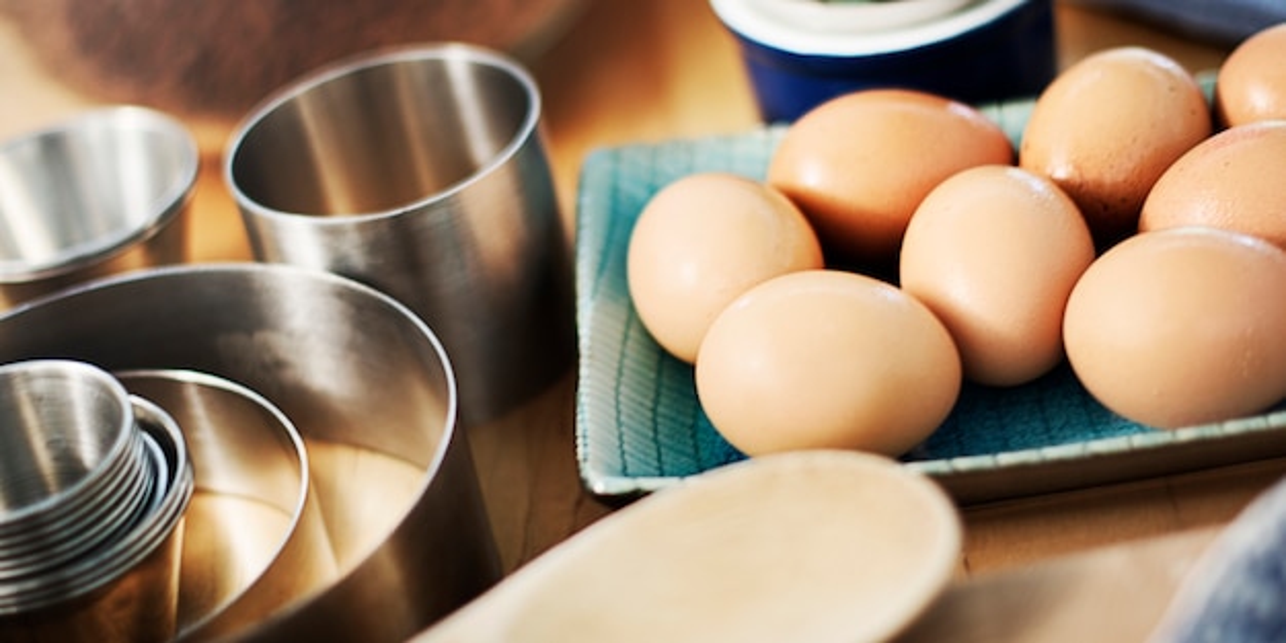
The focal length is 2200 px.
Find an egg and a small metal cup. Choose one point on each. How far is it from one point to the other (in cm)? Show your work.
Egg: at (826, 366), depth ≈ 44.8 cm
Small metal cup: at (422, 204), depth ≈ 49.8 cm
Difference in the image plane ≈ 9.4 cm
Depth difference = 49.8 − 44.8 = 5.0 cm
Total distance = √(difference in the image plane² + depth difference²) = √(9.4² + 5.0²) = 10.6 cm
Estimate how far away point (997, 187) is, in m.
0.474
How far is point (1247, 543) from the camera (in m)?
0.348
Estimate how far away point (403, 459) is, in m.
0.522
